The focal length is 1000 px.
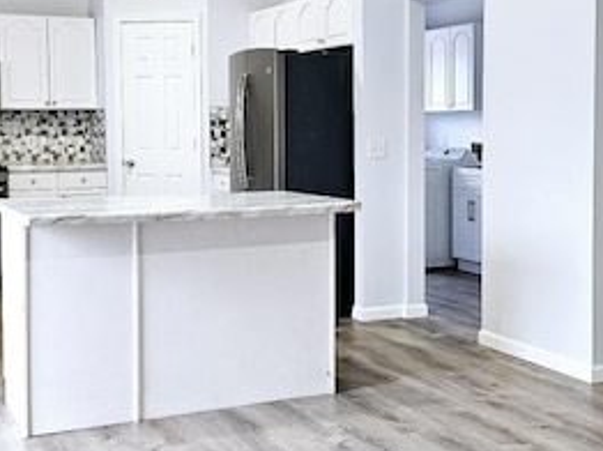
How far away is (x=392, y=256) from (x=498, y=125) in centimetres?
131

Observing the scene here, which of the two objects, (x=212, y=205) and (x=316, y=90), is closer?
(x=212, y=205)

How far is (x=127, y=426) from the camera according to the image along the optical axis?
4.20 m

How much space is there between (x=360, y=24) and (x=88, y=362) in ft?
9.33

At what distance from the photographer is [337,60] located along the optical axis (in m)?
6.28

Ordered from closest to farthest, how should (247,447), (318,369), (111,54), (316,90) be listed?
(247,447) < (318,369) < (316,90) < (111,54)

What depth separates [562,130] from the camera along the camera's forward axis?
189 inches

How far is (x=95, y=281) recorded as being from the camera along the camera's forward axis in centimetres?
413

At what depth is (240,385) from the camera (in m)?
4.48

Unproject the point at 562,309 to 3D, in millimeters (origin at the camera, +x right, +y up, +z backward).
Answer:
(1283, -411, -4867)

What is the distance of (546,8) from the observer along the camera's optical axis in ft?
15.9

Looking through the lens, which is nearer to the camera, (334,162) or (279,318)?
(279,318)

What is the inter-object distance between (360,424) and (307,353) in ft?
1.79

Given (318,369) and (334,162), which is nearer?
(318,369)

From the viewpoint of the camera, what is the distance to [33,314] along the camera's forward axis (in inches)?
159

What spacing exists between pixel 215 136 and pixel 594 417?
14.6ft

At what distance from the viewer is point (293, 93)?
6.24 metres

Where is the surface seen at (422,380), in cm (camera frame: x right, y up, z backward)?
(58, -74, -481)

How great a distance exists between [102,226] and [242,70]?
2894mm

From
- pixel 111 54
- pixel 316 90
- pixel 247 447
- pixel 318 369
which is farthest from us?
pixel 111 54

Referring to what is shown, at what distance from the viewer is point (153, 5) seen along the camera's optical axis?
784 centimetres

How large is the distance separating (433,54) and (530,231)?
4.08 meters

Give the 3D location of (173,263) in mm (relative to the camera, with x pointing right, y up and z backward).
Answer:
(-534, -156, -4288)
